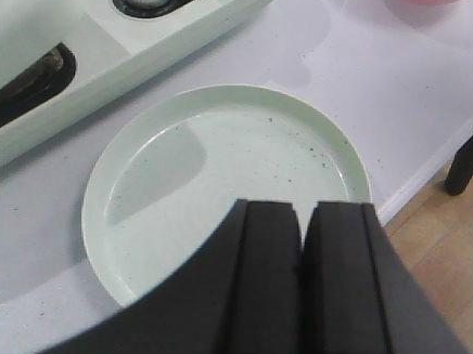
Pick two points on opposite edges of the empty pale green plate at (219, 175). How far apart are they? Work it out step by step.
Physical size ≈ 18.0 cm
Edges: (81, 227), (336, 126)
Size in the image = √((336 - 81)² + (227 - 126)²) = 274 px
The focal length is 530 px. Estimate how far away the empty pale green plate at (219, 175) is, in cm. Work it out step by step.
Distance from the camera = focal length × physical size / size in the image = 530 × 18.0 / 274 = 34.8 cm
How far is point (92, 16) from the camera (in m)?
0.376
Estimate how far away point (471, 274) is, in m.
1.156
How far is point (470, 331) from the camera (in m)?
1.085
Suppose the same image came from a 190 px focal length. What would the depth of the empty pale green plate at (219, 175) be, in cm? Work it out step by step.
Distance from the camera = focal length × physical size / size in the image = 190 × 18.0 / 274 = 12.5 cm
